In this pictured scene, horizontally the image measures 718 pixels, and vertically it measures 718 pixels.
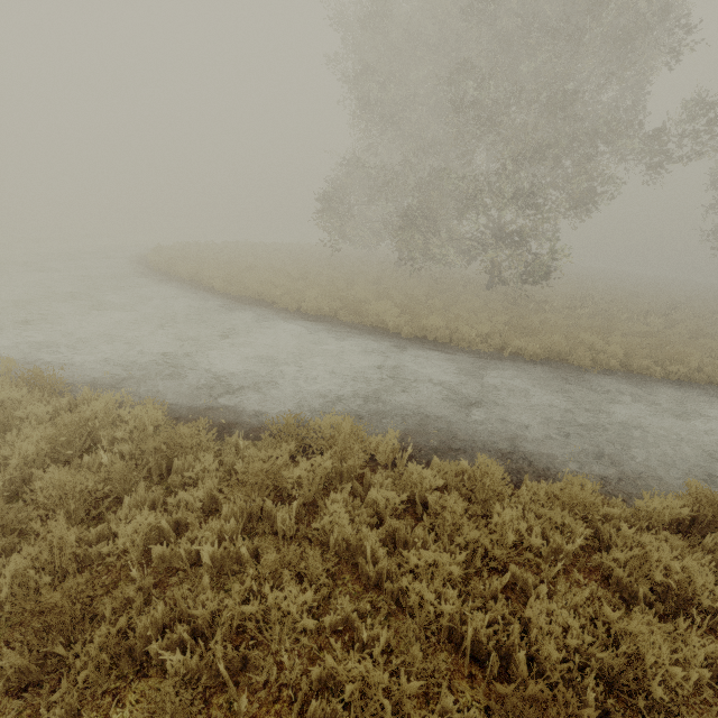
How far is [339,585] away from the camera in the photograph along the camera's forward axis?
11.6 feet

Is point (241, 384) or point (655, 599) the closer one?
point (655, 599)

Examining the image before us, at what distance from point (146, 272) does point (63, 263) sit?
14.4 ft

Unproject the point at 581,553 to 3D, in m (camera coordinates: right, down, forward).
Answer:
(2.45, 2.14, 3.95)

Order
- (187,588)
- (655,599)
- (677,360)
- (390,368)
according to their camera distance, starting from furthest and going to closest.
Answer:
(677,360) > (390,368) > (655,599) > (187,588)

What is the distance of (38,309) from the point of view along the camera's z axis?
11.0m

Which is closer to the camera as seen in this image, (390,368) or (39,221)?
(390,368)

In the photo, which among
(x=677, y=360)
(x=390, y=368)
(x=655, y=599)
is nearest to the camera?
(x=655, y=599)

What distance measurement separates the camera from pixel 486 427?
22.4 feet

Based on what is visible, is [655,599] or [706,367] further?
[706,367]

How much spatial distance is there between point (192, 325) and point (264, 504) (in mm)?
8245

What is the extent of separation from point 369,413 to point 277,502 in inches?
111

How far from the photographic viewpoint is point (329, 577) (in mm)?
3475

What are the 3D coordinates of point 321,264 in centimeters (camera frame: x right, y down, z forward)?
(-242, -611, 2314)

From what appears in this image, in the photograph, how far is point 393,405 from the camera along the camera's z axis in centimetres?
731

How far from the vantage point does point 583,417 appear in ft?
25.2

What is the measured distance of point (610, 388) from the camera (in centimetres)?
934

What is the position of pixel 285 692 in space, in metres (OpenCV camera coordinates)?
(-0.55, 2.51, 2.71)

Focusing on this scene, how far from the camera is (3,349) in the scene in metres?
7.90

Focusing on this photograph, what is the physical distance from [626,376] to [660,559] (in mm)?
8247

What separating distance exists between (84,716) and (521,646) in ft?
11.2

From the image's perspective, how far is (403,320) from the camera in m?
12.1

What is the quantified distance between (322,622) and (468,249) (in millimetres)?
18441
